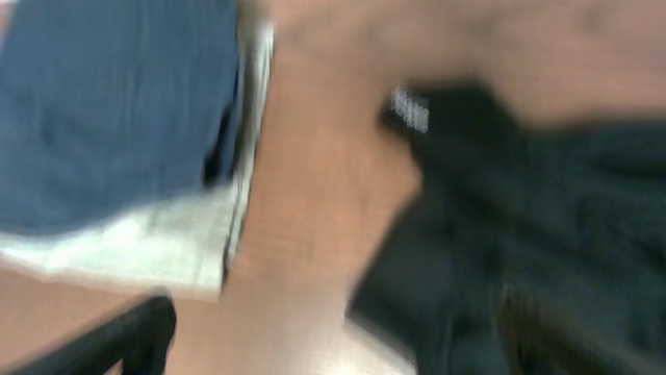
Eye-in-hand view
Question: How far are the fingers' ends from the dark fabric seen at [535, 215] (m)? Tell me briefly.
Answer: 0.260 m in a straight line.

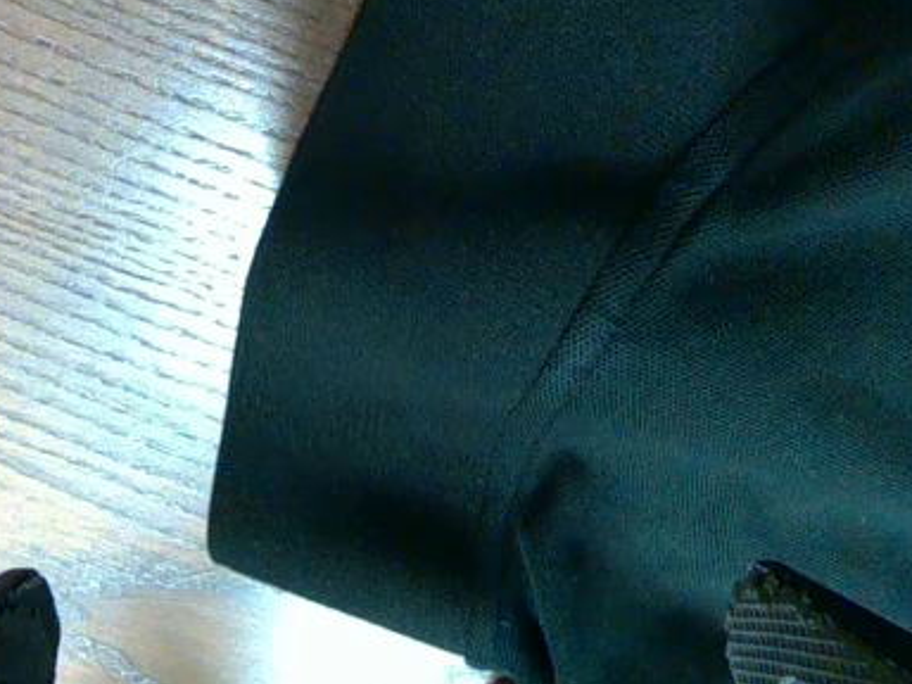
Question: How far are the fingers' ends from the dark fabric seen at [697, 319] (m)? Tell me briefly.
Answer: 0.090 m in a straight line.

